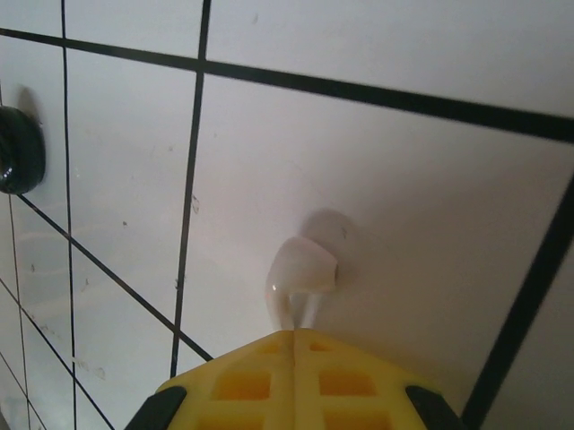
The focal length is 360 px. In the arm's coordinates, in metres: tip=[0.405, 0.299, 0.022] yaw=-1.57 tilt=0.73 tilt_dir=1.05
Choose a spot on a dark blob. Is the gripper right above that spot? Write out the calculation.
Dark blob: pixel (18, 150)
Going straight down, the gripper lands at: (310, 338)
Error right in the picture ≈ -0.175 m
Error up in the picture ≈ 0.061 m
Picture right, in the arm's axes = (cos(yaw), sin(yaw)) = (cos(-1.57), sin(-1.57)) = (0.001, -1.000)
Picture up, in the arm's axes = (-sin(yaw), cos(yaw)) = (1.000, 0.001)
Move = error right · picture right + error up · picture up = -0.175 · (0.001, -1.000) + 0.061 · (1.000, 0.001) = (0.061, 0.175) m
Target = tip + move = (0.405, 0.299) + (0.061, 0.175) = (0.466, 0.474) m
Length of the move = √(0.061² + 0.175²) = 0.185 m
Lined up (within 0.02 m)? 0.185 ≥ 0.02, so no
